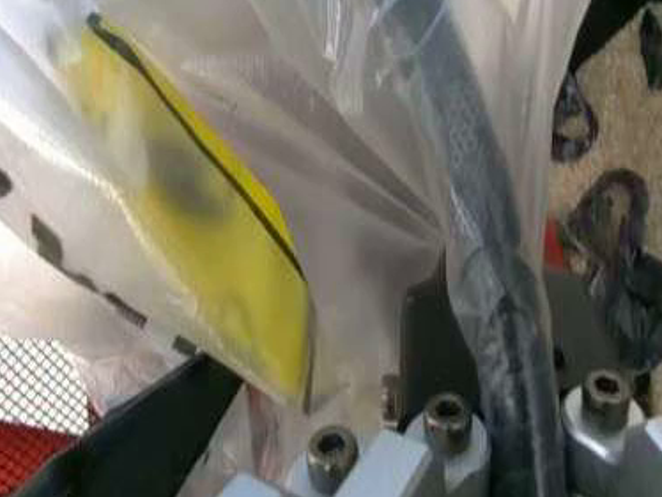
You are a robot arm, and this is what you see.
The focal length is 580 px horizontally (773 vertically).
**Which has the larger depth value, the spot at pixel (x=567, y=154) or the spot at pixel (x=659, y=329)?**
the spot at pixel (x=567, y=154)

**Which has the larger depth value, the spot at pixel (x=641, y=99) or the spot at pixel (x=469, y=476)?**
the spot at pixel (x=641, y=99)

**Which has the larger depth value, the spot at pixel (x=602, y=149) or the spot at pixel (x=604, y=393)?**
the spot at pixel (x=602, y=149)

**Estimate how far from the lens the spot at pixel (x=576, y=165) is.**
18.3 inches

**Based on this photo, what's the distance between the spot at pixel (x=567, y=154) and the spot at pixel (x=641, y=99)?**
2.7 inches

